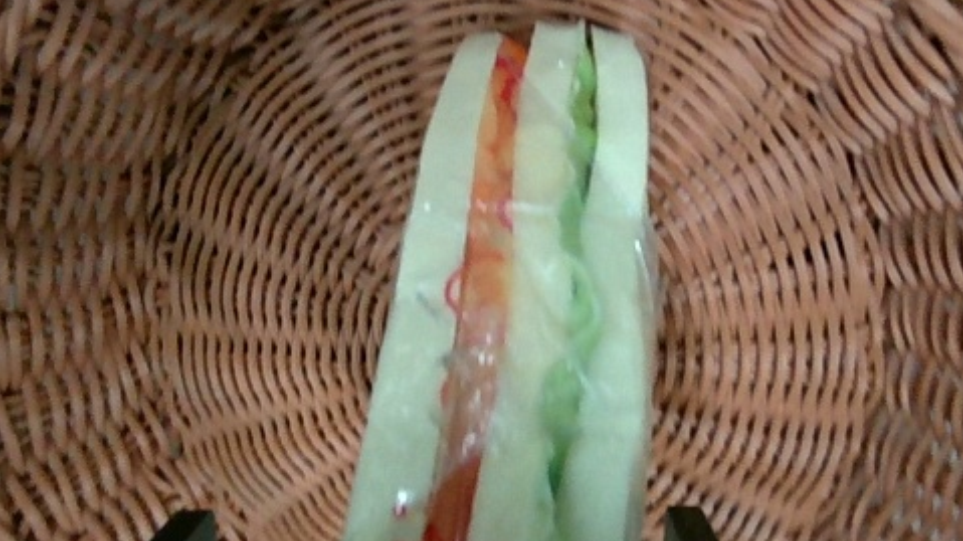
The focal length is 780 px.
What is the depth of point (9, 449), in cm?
21.3
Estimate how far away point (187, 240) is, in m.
0.233
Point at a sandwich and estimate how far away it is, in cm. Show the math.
Position in the image: (515, 383)
Endpoints: (383, 342), (651, 384)
Size in pixels = sqrt((651 - 383)^2 + (384 - 342)^2) = 271 px
Actual size ≈ 4.9 cm
Depth = focal length * actual size / size in pixels = 780 * 4.9 / 271 = 14.1 cm
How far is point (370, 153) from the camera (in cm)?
22.3
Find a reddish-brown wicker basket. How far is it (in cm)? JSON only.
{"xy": [867, 222], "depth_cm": 20.4}
